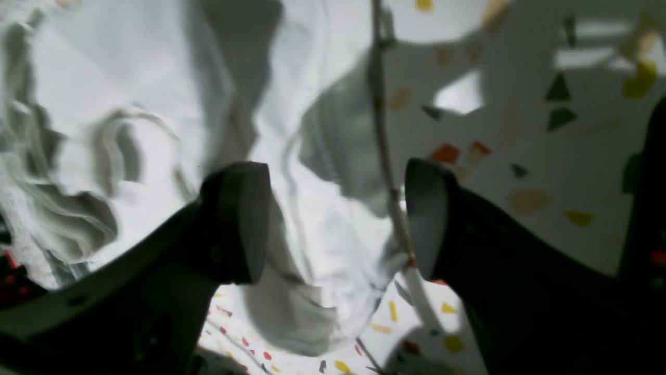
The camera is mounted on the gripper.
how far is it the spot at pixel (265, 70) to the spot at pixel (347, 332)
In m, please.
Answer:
It comes to 0.155 meters.
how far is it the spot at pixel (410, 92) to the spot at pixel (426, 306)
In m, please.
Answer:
It comes to 0.104 meters.
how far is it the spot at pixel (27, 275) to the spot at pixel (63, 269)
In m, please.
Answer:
It comes to 0.135 meters.
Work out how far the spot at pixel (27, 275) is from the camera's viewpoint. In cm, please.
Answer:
Roughly 43.0 centimeters.
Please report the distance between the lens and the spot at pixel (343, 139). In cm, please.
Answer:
13.5 centimeters, roughly.
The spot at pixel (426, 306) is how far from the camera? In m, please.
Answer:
The camera is 0.145 meters from the spot at pixel (426, 306).
